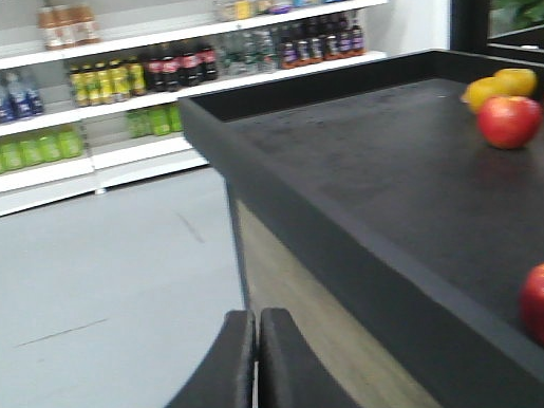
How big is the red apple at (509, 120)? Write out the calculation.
Real size ~ 8.6 cm
Opposite edges: (509, 96), (509, 148)
Size in the image = 148 - 96 = 52 px
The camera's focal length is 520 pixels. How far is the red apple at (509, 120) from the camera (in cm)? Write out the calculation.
Distance = focal length * real size / size in the image = 520 * 8.6 / 52 = 86.0 cm
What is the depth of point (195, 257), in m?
2.060
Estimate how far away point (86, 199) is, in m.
2.727
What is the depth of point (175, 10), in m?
2.947
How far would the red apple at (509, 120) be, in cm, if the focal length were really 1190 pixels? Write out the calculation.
Distance = focal length * real size / size in the image = 1190 * 8.6 / 52 = 196.8 cm
